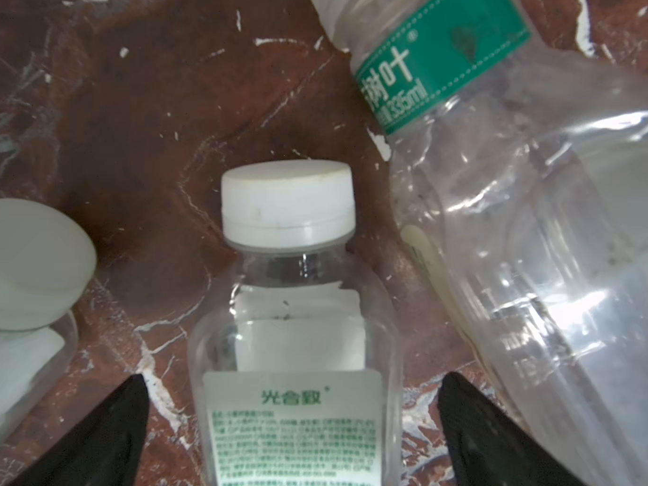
From the wrist camera's view, if the gripper slides right, is it moving toward or away from the white cap at (11, 267)?
(A) toward (B) away from
(B)
Should the operator aim the camera further right or left to frame the white cap at (11, 267) in the middle?
(A) left (B) right
(A)
